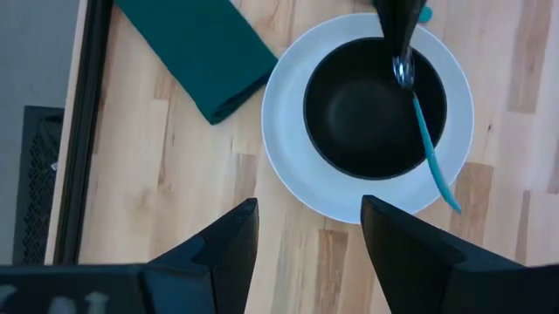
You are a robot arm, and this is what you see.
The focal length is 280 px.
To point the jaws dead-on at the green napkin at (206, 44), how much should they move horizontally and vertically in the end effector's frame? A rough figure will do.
Left: 109 millimeters, up: 73 millimeters

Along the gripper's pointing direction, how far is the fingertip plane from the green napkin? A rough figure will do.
297 millimeters

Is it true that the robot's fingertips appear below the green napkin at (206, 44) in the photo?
Yes

